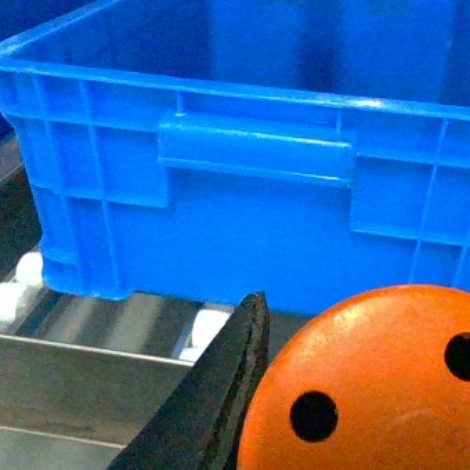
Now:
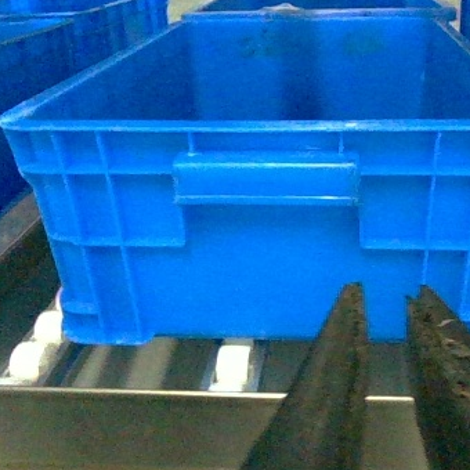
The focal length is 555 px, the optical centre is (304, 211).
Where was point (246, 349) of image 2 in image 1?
[225, 315]
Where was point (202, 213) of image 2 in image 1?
[190, 175]
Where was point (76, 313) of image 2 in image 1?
[56, 261]
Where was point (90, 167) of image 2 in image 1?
[73, 116]
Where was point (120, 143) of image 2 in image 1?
[106, 94]
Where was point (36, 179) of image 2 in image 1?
[18, 121]
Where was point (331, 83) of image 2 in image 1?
[352, 41]
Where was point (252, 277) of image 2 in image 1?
[235, 246]
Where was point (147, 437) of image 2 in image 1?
[114, 395]
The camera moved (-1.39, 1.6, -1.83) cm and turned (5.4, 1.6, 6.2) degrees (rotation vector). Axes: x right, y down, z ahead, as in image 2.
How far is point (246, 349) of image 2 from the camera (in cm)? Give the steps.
Match in image 1: (225, 315)
Lens distortion: small
With the camera's turn undone = (225, 315) rotated by (-5.4, -1.6, -6.2) degrees = (222, 380)
Parallax in y = 380 - 349 = 31 px
Pixels from centre = 380 - 211 = 169 px
Depth = (focal length × move down - pixels from centre × move ahead) / parallax = (555 × 1.6 - 169 × (-1.83)) / 31 = (888 - (-309.27)) / 31 = 1197.27 / 31 = 38.6 cm
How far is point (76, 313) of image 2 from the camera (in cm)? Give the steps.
Match in image 1: (56, 261)
Lens distortion: small
With the camera's turn undone = (56, 261) rotated by (-5.4, -1.6, -6.2) degrees = (43, 344)
Parallax in x = 43 - 76 = -33 px
Pixels from centre = 43 - 304 = -261 px
Depth = (focal length × move right - pixels from centre × move ahead) / parallax = (555 × (-1.39) - (-261) × (-1.83)) / (-33) = (-771.45 - 477.63) / (-33) = -1249.08 / (-33) = 37.9 cm
